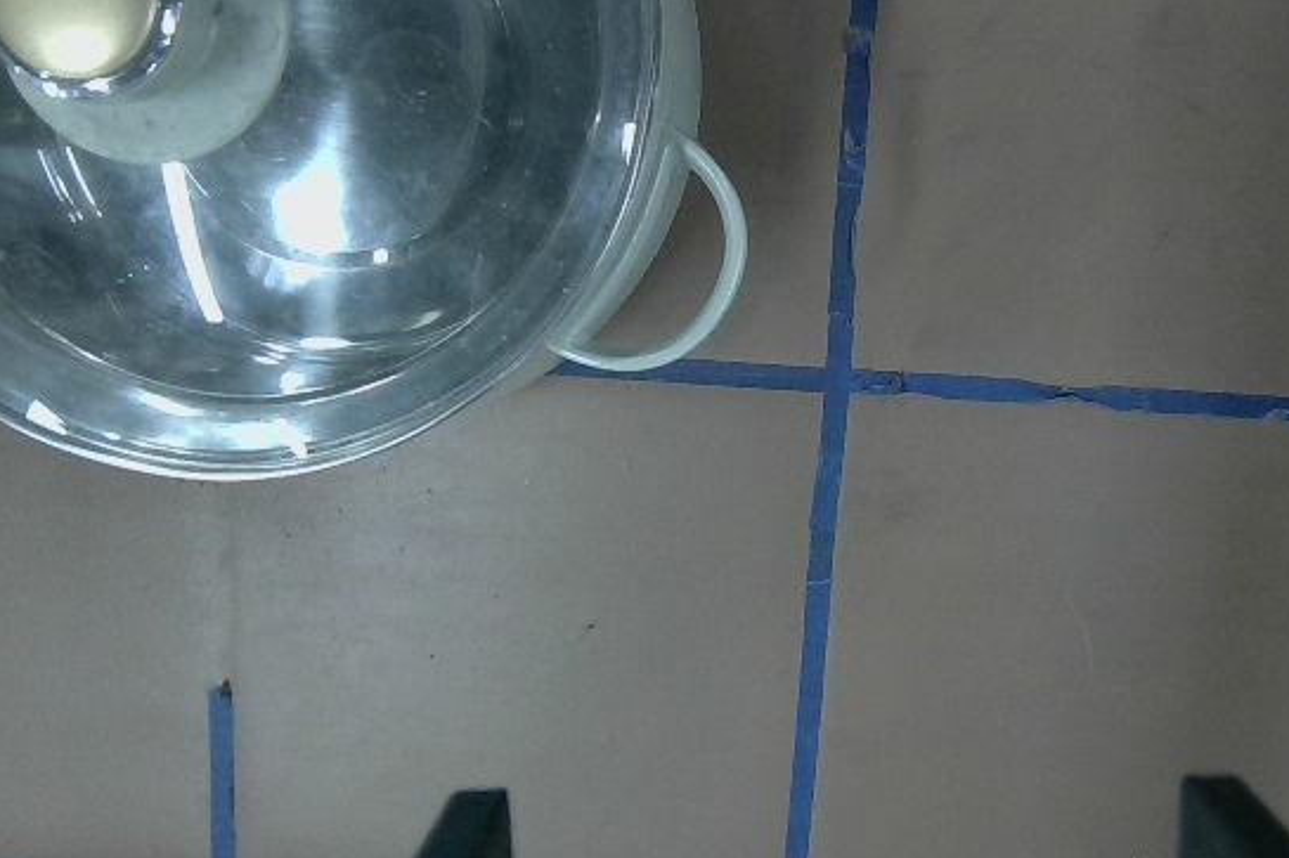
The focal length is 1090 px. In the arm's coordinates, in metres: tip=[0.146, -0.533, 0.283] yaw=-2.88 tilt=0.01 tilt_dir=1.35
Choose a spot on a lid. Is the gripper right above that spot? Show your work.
Lid: pixel (339, 225)
Spot straight below the gripper: (793, 477)
Gap right in the picture ≈ -0.151 m
Gap up in the picture ≈ 0.100 m
Picture right, in the arm's axes = (cos(yaw), sin(yaw)) = (cos(-2.88), sin(-2.88)) = (-0.966, -0.259)
Picture up, in the arm's axes = (-sin(yaw), cos(yaw)) = (0.259, -0.966)
Move = gap right * picture right + gap up * picture up = -0.151 * (-0.966, -0.259) + 0.100 * (0.259, -0.966) = (0.172, -0.057) m
Target = tip + move = (0.146, -0.533) + (0.172, -0.057) = (0.318, -0.590) m
Distance to move = sqrt(0.172^2 + (-0.057)^2) = 0.181 m
Lined up (within 0.02 m)? 0.181 >= 0.02, so no
